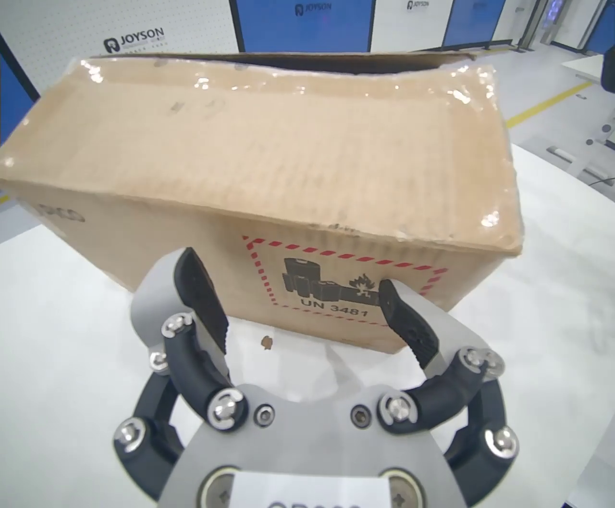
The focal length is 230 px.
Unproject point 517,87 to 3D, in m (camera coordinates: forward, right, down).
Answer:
(2.514, 2.466, -2.021)

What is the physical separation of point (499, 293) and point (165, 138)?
0.337 m

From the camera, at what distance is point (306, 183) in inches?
4.02

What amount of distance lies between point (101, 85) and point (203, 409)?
0.208 m

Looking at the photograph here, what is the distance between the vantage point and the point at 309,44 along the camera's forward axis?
2.115 m

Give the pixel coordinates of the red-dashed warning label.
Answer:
[336, 284]

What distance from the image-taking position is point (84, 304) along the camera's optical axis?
249mm

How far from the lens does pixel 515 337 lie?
0.718 ft

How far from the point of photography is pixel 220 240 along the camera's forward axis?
0.391ft

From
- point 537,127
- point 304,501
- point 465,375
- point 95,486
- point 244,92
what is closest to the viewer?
point 304,501

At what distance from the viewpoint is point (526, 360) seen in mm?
206

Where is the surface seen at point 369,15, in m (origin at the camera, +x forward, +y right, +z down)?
(2.212, 0.568, -2.479)

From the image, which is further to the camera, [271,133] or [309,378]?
[309,378]

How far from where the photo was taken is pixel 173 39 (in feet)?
5.063

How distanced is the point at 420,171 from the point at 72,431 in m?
0.332

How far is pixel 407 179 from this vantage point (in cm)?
10.1

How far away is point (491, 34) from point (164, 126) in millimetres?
5773

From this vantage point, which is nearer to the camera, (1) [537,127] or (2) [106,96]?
(2) [106,96]
